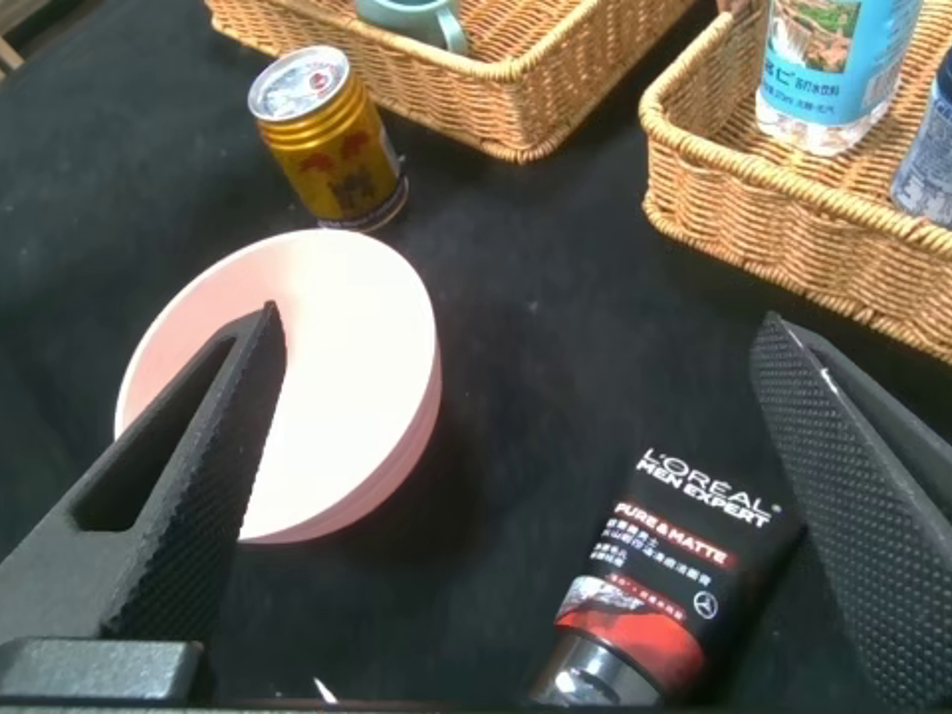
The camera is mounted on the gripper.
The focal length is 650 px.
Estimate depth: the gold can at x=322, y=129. 343 mm
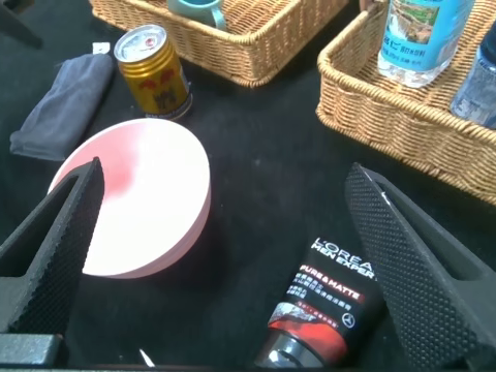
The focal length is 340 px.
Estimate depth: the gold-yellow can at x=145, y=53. 345 mm
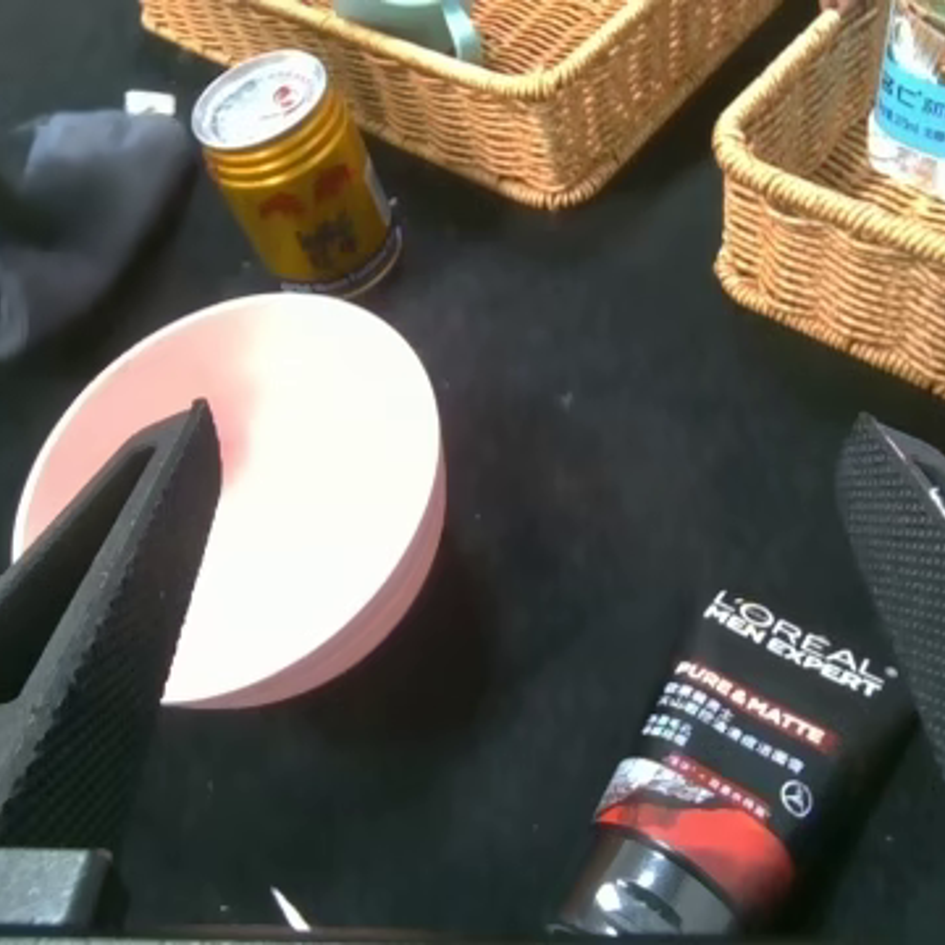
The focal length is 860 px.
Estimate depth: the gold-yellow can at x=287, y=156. 341 mm
